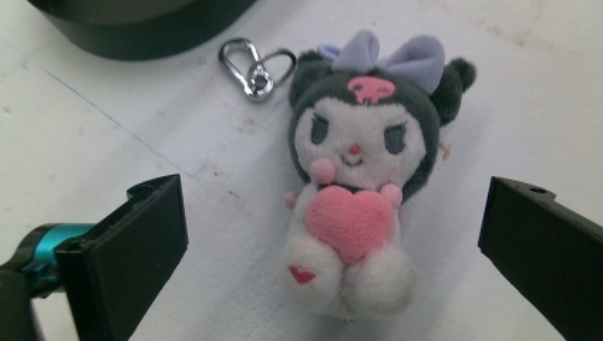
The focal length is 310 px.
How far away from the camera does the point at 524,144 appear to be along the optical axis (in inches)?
6.47

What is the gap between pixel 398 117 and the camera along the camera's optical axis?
0.114m

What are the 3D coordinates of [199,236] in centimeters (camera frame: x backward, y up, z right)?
(-15.4, -3.3, -5.1)

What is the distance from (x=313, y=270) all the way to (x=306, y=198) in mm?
29

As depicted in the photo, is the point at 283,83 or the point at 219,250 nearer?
the point at 219,250

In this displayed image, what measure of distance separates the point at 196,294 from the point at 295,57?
0.468 ft

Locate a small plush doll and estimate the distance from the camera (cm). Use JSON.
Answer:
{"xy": [356, 171], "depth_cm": 11.6}

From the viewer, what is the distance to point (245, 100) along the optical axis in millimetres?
181

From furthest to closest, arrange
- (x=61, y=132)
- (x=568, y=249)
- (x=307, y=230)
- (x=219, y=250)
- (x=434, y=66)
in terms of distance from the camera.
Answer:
1. (x=61, y=132)
2. (x=219, y=250)
3. (x=434, y=66)
4. (x=307, y=230)
5. (x=568, y=249)

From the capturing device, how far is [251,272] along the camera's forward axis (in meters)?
0.147

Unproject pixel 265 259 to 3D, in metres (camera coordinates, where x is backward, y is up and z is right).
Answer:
(-0.149, -0.043, -0.018)

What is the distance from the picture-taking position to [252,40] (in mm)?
196

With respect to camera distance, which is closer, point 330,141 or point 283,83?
point 330,141

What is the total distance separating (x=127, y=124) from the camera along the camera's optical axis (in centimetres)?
17.8

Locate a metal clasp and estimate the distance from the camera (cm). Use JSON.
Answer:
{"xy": [253, 67], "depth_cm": 18.5}

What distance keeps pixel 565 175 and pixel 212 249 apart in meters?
0.183

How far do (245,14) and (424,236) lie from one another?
0.175m

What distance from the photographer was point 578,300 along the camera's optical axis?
0.064 metres

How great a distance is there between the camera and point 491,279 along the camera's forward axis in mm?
142
